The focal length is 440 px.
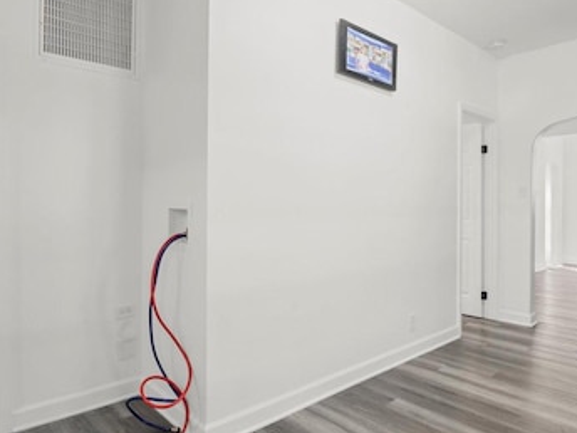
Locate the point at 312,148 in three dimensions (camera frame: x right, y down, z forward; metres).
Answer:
(0.17, -0.45, 2.91)

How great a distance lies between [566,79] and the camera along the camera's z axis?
446 cm

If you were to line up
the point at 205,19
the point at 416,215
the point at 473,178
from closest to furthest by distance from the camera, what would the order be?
the point at 205,19 → the point at 416,215 → the point at 473,178

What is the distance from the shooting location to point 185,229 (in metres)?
2.60

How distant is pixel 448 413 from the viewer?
2767mm

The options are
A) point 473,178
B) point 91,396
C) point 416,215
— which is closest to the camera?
point 91,396

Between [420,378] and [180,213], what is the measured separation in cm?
220

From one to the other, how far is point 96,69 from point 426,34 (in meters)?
2.81

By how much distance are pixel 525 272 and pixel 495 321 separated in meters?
0.65

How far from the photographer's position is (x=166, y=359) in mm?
2764

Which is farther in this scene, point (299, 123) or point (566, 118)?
point (566, 118)

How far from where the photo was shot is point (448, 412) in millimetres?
2788

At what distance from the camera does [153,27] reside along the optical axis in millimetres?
2916

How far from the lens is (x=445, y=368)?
353 centimetres

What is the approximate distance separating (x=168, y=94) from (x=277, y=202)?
3.15ft

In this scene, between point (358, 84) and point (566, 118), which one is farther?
point (566, 118)

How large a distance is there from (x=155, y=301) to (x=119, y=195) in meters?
0.75

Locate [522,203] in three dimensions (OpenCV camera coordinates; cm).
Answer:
(255, -14, 470)

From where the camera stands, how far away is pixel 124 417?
107 inches

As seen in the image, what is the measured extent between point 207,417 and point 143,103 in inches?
80.8

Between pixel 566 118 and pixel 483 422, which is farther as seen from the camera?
pixel 566 118

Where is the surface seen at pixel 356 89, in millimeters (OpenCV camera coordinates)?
(508, -940, 3220)

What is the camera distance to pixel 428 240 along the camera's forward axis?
3963 mm
